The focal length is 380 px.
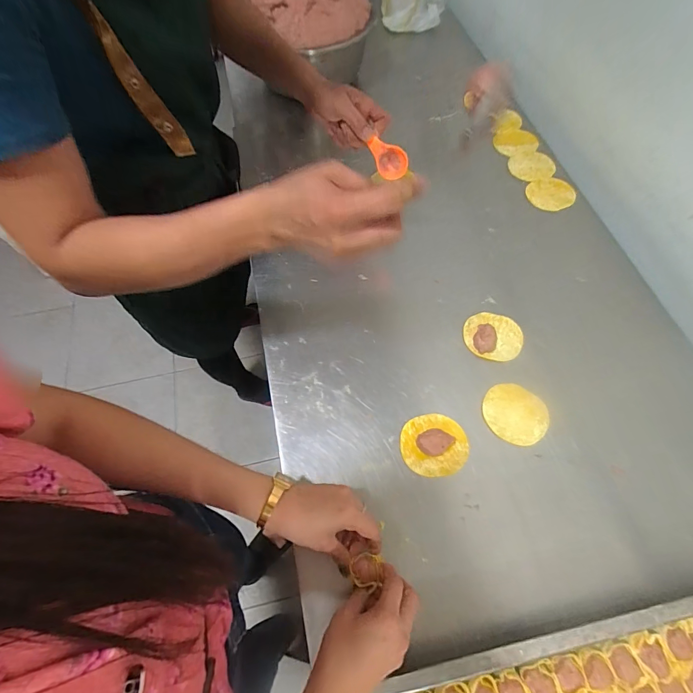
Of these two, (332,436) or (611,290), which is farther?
(611,290)

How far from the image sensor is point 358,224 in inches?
11.71

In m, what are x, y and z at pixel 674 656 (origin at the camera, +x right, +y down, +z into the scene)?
(0.320, 0.302, 0.371)

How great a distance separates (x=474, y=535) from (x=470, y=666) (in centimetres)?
12.5

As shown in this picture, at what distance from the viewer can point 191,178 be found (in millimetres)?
512

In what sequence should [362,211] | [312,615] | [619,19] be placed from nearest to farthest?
[362,211]
[312,615]
[619,19]

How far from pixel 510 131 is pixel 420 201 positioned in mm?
292

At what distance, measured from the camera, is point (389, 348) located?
1.816ft

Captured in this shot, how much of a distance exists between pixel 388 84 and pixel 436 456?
0.940 metres

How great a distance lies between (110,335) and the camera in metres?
1.451

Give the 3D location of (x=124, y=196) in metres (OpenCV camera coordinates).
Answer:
(-0.290, -0.196, 0.497)

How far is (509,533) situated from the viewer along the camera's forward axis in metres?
0.446

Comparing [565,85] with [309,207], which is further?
[565,85]

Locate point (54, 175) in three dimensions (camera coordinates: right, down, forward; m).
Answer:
(-0.262, -0.153, 0.341)

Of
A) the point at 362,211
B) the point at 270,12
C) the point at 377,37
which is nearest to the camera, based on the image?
the point at 362,211

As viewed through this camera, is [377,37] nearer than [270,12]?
No

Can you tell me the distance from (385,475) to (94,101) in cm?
52.0

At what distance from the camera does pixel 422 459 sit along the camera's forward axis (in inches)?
19.13

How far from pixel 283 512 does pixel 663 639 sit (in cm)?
39.8

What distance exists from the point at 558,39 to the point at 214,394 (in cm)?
143.2

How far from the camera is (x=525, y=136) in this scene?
2.445 feet

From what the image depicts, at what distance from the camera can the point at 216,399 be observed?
53.04 inches

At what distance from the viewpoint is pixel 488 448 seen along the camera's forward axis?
0.490 m
